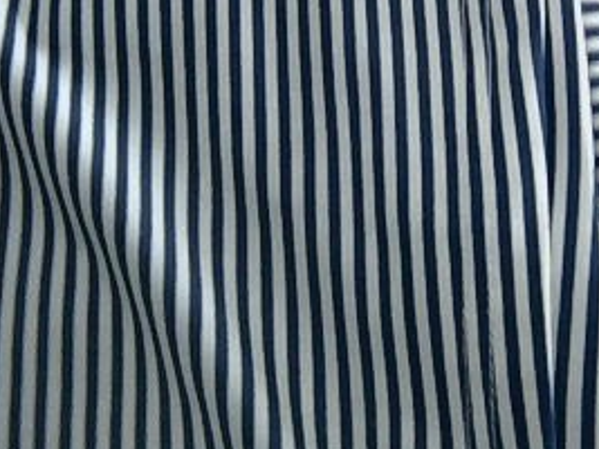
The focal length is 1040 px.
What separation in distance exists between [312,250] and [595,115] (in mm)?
77

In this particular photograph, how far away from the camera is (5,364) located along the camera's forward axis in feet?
0.85

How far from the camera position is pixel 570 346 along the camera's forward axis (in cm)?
23.5

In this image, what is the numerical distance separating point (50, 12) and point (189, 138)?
5.2cm

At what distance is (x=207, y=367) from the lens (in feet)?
0.82

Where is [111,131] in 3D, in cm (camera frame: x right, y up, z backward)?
(-4.8, 2.4, -26.4)

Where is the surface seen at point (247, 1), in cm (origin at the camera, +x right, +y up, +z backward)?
(-1.3, 5.8, -26.7)

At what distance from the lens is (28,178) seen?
0.873ft

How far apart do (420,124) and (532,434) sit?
3.03 inches

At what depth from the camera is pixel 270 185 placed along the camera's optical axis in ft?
0.84

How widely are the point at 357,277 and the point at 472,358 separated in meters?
0.03

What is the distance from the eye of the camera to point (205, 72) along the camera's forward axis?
26.5 cm

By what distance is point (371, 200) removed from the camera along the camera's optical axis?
252 mm

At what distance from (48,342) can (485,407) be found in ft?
0.35

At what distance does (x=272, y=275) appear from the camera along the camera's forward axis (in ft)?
0.83

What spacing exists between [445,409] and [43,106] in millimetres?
124

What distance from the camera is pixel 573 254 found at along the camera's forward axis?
240 millimetres

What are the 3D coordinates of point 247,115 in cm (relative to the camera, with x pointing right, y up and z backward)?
(-1.3, 2.7, -26.1)
